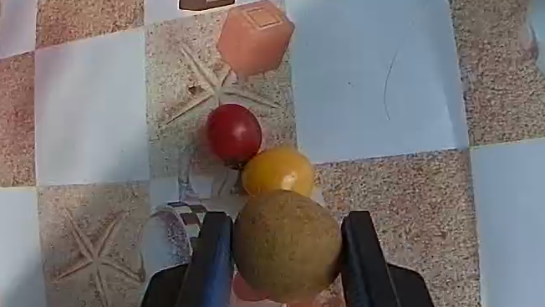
For the red tomato at column 234, row 134, the width is 2.1 centimetres.
Relative to the camera, the yellow tomato at column 280, row 168 sits at a depth of 17.3 centimetres.
Looking through the camera, the red tomato at column 234, row 134 is about 18.2 centimetres away.
The Euclidean distance from the yellow tomato at column 280, row 168 to the red tomato at column 234, row 134 measures 2.2 centimetres.
The z-distance from the camera to the brown fruit at column 285, row 239 is 11.0 centimetres.
